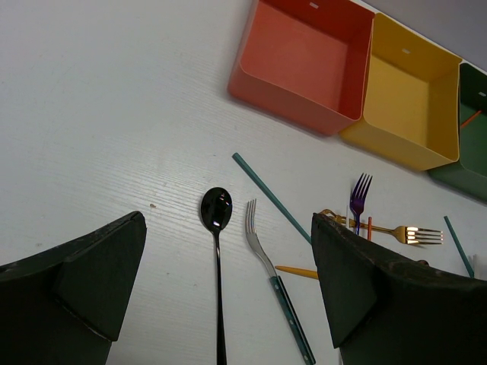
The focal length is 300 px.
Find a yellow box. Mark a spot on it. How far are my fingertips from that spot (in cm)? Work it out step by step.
Where the fingertips would meet: pixel (226, 219), depth ≈ 14.9 cm
Yellow box: pixel (408, 125), depth ≈ 52.2 cm
Forward = object depth - fingertip depth = 52.2 - 14.9 = 37.3 cm
Right of the fingertips ≈ 30.6 cm
Down from the fingertips ≈ -12.3 cm
Distance = sqrt(forward^2 + right^2 + down^2) = sqrt(37.3^2 + 30.6^2 + (-12.3)^2) = 49.8 cm
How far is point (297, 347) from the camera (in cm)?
36.5
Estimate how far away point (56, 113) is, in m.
0.340
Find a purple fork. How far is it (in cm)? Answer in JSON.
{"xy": [358, 198], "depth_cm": 44.3}
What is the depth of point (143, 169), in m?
0.357
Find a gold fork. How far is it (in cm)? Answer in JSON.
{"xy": [406, 235], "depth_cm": 45.4}
